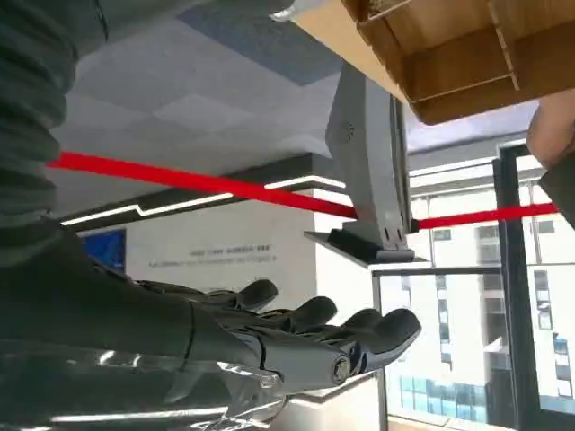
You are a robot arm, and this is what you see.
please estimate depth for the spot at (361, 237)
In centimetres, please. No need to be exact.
143 cm
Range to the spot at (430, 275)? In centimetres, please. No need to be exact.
389 cm
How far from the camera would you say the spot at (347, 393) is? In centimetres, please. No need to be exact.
355 cm
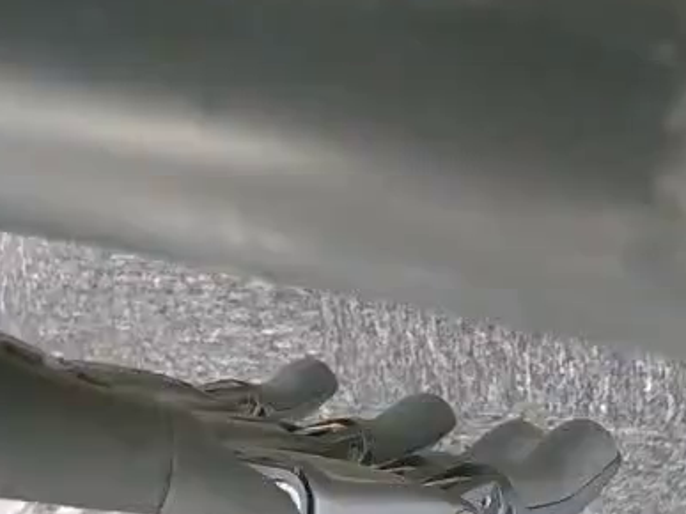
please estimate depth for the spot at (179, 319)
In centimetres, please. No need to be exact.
100 cm
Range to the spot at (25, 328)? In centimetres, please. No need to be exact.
118 cm
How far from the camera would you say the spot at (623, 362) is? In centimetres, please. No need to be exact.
69 cm
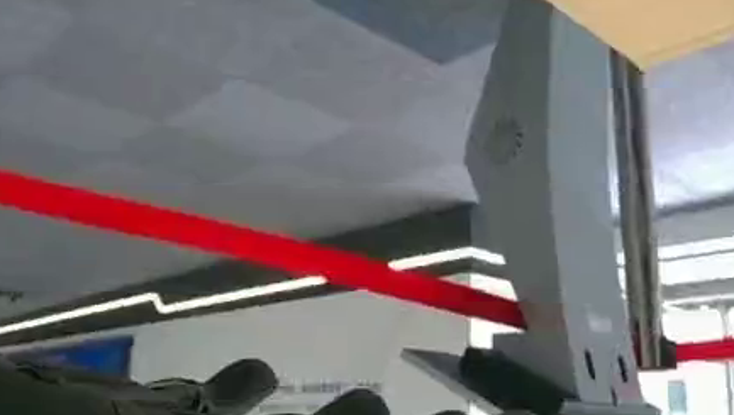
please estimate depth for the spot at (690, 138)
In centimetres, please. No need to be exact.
261 cm
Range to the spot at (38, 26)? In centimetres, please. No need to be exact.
205 cm
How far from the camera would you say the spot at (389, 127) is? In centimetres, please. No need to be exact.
260 cm
